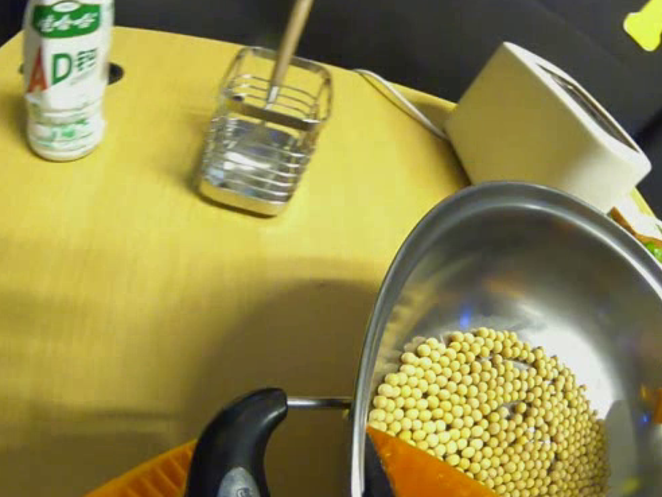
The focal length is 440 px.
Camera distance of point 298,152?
11.2in.
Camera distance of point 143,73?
15.4in.
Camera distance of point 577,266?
9.1in.
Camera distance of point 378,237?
14.1in.
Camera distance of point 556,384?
9.0in.
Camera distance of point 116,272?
9.5in.
